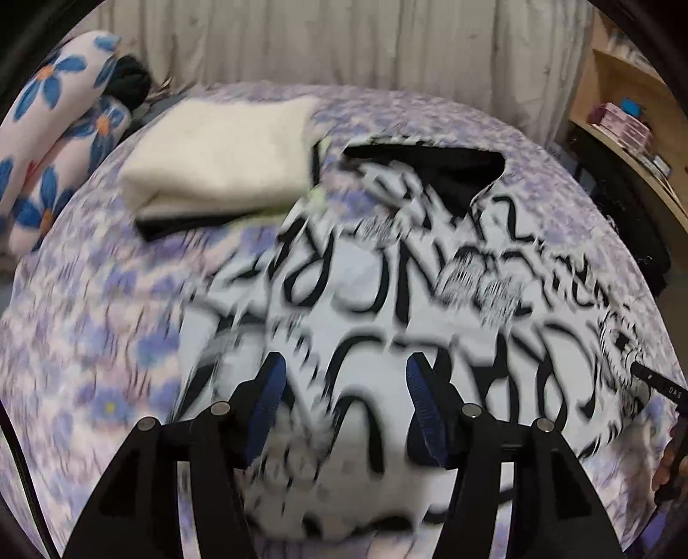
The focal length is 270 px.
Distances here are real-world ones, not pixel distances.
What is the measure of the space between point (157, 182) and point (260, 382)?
0.281m

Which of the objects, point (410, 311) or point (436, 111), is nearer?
point (410, 311)

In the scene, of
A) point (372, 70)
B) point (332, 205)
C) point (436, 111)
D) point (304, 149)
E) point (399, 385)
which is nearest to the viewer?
point (399, 385)

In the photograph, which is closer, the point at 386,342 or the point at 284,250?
the point at 386,342

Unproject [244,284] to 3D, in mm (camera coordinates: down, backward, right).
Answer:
(-6, -231, -89)

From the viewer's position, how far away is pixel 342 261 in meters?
0.252

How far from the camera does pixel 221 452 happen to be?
55 millimetres

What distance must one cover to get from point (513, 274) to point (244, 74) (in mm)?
1291

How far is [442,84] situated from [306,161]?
1119 mm

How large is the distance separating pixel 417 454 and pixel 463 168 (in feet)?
1.373

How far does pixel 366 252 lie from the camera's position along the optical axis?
0.265 meters

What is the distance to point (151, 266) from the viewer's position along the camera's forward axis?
25.5 centimetres

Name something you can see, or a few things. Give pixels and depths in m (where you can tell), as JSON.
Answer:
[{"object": "purple flowered bedspread", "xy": [108, 344]}, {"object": "folded cream blanket", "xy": [224, 159], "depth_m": 0.267}, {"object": "wooden shelf", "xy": [660, 118]}]

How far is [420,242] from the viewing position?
288mm

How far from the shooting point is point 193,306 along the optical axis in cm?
22.7

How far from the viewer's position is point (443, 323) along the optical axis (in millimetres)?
227

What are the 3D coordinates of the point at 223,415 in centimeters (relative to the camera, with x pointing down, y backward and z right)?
(3.8, -6.9, -3.6)

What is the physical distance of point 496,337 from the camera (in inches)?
8.62
